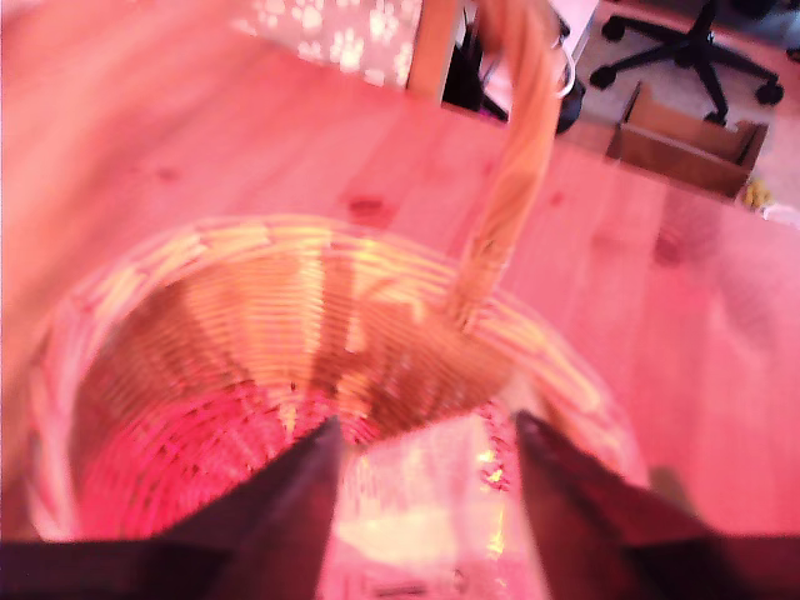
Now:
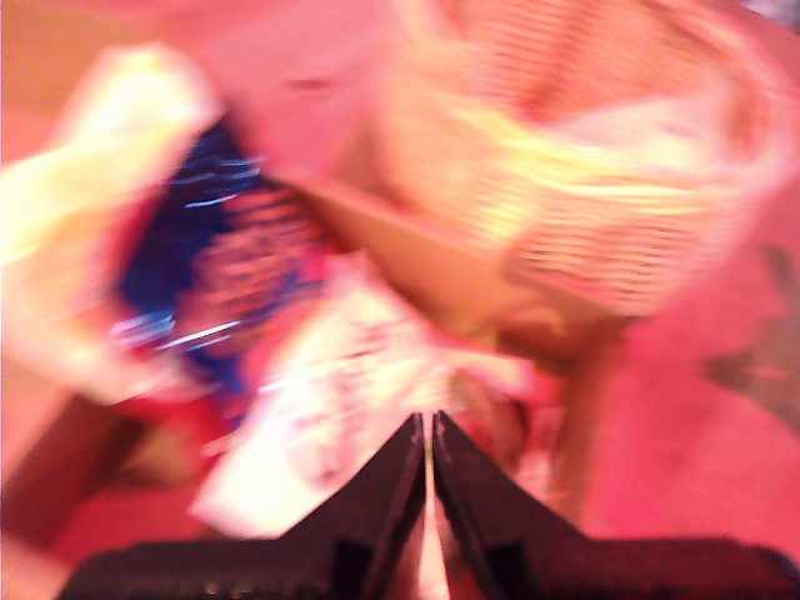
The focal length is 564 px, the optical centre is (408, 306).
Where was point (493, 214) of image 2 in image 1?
out of view
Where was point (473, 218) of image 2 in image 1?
out of view
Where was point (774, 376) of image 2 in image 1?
out of view
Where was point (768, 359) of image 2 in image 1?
out of view
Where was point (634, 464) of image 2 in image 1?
out of view
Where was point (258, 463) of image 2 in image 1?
out of view
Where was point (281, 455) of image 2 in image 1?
out of view
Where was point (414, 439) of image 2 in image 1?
on the gripper
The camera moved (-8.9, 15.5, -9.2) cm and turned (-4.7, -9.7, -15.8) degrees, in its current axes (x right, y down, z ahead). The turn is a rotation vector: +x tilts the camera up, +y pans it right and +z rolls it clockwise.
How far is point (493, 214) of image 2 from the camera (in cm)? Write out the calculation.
Same point in image 1: out of view, so can't triangulate
Depth by eye ≈ 27.2 cm
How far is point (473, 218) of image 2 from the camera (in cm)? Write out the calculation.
Same point in image 1: out of view, so can't triangulate
Depth by eye ≈ 28.2 cm
